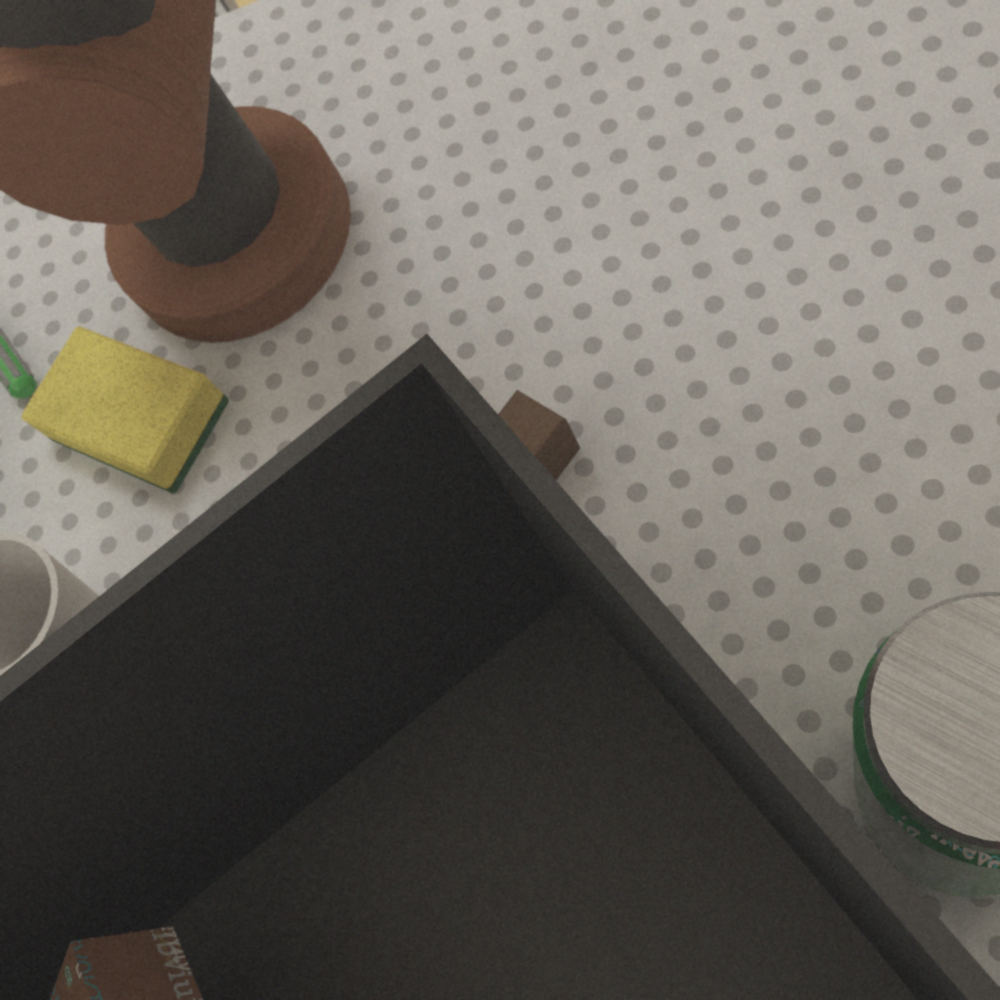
**Question:** Tell me the distance between the sponge at pixel (126, 408) and pixel (229, 706).
A) 2 inches
B) 5 inches
C) 9 inches
D) 3 inches
**Answer:** C) 9 inches

**Question:** What's the z-distance of pixel (954, 795) from the camera?
A) 4 inches
B) 29 inches
C) 7 inches
D) 15 inches
**Answer:** D) 15 inches

**Question:** From the camera, how far is pixel (343, 927)?
A) 37 inches
B) 66 inches
C) 21 inches
**Answer:** C) 21 inches

**Question:** The sponge at pixel (126, 408) and pixel (193, 68): which of them is farther from the lens?
A) the sponge at pixel (126, 408)
B) pixel (193, 68)
**Answer:** A) the sponge at pixel (126, 408)

**Question:** How much distance separates the camera from pixel (534, 215)?
A) 13 inches
B) 25 inches
**Answer:** B) 25 inches

